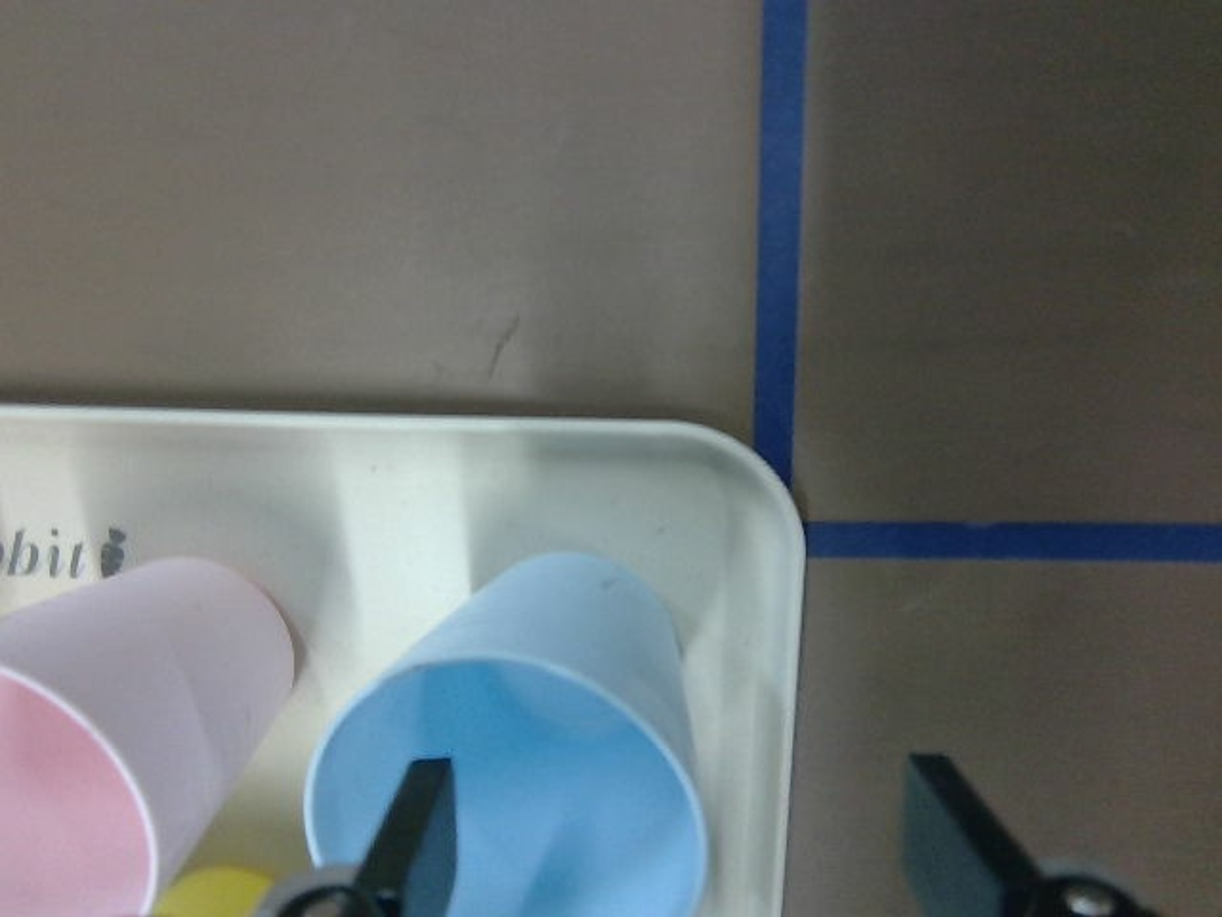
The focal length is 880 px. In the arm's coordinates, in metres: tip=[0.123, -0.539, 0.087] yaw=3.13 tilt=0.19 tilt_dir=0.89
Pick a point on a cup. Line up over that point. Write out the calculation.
Cup: at (146, 679)
Where the gripper would land: (686, 747)
Offset right in the image: about -0.115 m
Offset up in the image: about 0.006 m
Image right, in the arm's axes = (cos(yaw), sin(yaw)) = (cos(3.13), sin(3.13)) = (-1.000, 0.012)
Image up, in the arm's axes = (-sin(yaw), cos(yaw)) = (-0.012, -1.000)
Move = offset right * image right + offset up * image up = -0.115 * (-1.000, 0.012) + 0.006 * (-0.012, -1.000) = (0.115, -0.007) m
New position = tip + move = (0.123, -0.539) + (0.115, -0.007) = (0.238, -0.546) m
Length of the move = sqrt(0.115^2 + (-0.007)^2) = 0.115 m
Already lined up (within 0.02 m)? 0.115 >= 0.02, so no
